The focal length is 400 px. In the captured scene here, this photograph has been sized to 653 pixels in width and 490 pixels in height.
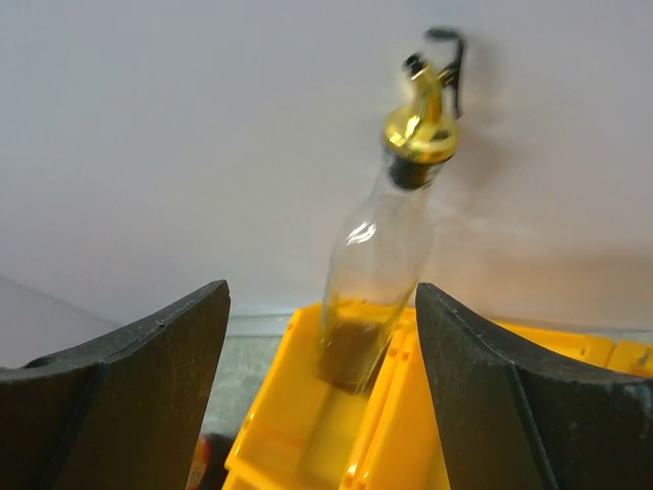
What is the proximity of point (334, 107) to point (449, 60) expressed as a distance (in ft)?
0.194

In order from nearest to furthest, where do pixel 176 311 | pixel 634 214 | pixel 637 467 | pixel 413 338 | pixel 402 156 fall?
pixel 637 467
pixel 176 311
pixel 402 156
pixel 634 214
pixel 413 338

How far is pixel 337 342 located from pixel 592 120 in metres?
0.238

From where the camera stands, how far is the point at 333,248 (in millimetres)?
317

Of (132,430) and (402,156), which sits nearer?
(132,430)

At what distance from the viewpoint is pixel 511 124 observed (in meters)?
0.178

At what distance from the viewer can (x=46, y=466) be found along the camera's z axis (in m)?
0.062

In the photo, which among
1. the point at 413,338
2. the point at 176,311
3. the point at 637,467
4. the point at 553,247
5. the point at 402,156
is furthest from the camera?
the point at 413,338

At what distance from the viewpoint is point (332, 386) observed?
0.393 m

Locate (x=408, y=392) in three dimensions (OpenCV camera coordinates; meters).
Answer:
(0.051, 0.104, 0.278)

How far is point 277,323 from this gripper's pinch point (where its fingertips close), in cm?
35.8

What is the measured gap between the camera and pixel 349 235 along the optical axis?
10.62 inches

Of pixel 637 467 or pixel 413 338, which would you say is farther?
pixel 413 338

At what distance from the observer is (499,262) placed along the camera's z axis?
0.893 feet

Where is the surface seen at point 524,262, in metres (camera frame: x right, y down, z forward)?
(0.126, 0.013, 0.264)

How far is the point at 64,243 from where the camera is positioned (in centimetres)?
43.1

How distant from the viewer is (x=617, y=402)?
44mm

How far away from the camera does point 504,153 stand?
193 millimetres

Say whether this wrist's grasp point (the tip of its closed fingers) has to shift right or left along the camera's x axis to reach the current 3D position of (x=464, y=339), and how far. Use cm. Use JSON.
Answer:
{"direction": "right", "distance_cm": 3.6}

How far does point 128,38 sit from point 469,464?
0.219 meters

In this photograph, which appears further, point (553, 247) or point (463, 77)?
point (553, 247)

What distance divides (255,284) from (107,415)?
1.185ft

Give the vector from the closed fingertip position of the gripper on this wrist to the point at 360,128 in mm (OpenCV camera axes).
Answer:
(19, -77, 55)

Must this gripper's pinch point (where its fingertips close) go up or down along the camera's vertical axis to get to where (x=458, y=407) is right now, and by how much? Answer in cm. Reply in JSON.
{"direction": "down", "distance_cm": 2.2}

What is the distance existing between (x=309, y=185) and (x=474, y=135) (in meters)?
0.108

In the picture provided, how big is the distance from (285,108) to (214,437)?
0.363 meters

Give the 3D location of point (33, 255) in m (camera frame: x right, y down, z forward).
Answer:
(-0.364, 0.015, 0.479)
